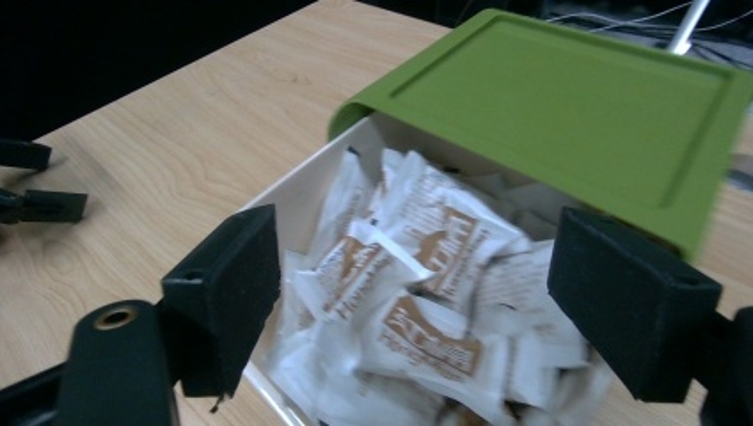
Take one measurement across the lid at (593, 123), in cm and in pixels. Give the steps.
Physical size ≈ 13.8 cm
Edge pixels: (407, 61), (725, 168)
Size in the image = √((725 − 407)² + (168 − 61)²) = 336 px
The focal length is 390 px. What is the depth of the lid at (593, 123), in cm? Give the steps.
Distance from the camera = focal length × physical size ÷ size in the image = 390 × 13.8 ÷ 336 = 16.0 cm
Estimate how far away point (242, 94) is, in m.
0.427
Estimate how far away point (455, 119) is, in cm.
16.8
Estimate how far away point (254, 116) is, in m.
0.398
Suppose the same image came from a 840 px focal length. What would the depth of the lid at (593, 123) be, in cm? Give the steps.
Distance from the camera = focal length × physical size ÷ size in the image = 840 × 13.8 ÷ 336 = 34.5 cm
